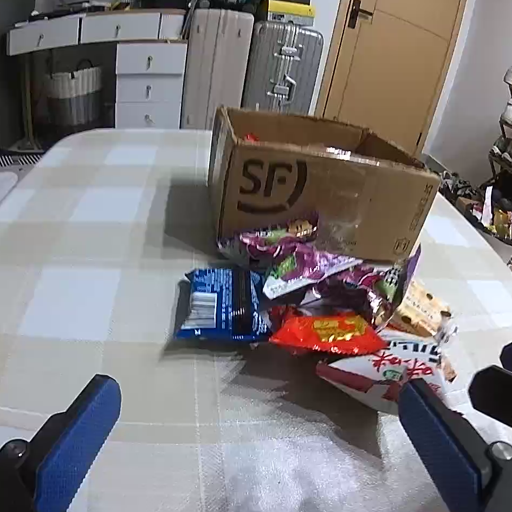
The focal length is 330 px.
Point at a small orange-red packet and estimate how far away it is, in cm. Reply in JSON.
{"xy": [325, 332], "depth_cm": 22.1}
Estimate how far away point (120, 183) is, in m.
0.448
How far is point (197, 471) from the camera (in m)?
0.185
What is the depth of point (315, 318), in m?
0.230
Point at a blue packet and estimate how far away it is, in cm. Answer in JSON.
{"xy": [220, 308], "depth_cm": 25.6}
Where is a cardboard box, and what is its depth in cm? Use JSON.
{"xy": [323, 197], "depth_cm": 31.5}
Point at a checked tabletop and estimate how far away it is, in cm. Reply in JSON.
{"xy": [63, 289], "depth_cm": 27.9}
